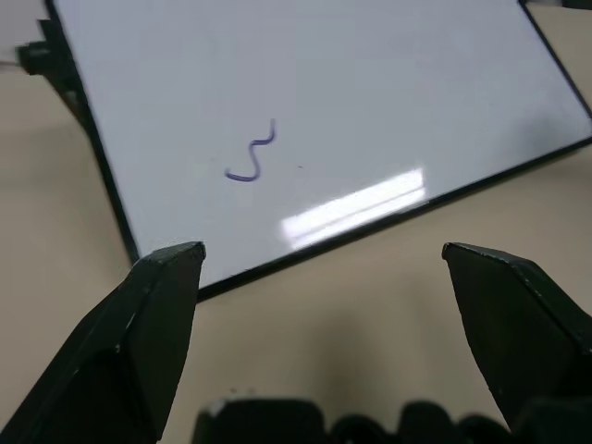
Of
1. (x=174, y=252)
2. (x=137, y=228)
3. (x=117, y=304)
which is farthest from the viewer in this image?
(x=137, y=228)

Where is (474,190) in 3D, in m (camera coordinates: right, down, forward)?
(0.102, -0.020, 0.206)

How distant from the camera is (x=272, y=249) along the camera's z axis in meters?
0.17

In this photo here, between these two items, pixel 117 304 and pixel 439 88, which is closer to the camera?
pixel 117 304

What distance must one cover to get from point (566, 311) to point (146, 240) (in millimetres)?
156

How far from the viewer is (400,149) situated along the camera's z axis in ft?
0.66

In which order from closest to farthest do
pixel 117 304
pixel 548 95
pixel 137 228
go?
pixel 117 304 → pixel 137 228 → pixel 548 95

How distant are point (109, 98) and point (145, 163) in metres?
0.04

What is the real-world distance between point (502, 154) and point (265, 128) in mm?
141

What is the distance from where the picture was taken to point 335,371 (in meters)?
0.16

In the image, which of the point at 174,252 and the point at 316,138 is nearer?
the point at 174,252

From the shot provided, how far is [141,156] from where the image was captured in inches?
6.89

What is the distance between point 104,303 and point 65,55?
0.544 ft

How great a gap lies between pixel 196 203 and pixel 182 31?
0.319 ft

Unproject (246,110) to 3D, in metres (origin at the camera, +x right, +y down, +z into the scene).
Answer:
(-0.026, -0.060, 0.191)

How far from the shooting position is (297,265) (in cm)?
18.6

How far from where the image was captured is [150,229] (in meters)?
0.17

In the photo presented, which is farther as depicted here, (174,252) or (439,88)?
(439,88)

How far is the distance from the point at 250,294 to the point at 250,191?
2.00 inches

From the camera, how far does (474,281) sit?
3.49 inches

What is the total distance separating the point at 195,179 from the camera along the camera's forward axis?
17.7cm

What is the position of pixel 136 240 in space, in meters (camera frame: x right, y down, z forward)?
(-0.073, 0.007, 0.166)

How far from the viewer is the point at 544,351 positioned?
6.5 cm
